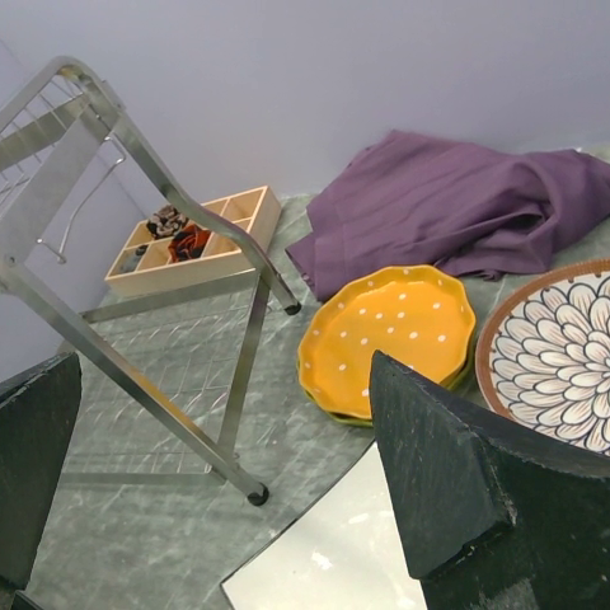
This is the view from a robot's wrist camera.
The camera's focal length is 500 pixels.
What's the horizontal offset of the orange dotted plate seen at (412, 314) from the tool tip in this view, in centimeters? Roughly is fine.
right by 19
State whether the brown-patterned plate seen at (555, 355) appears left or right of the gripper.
right
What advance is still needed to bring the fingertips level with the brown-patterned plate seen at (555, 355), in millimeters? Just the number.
168
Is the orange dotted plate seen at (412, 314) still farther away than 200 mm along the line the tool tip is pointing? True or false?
true
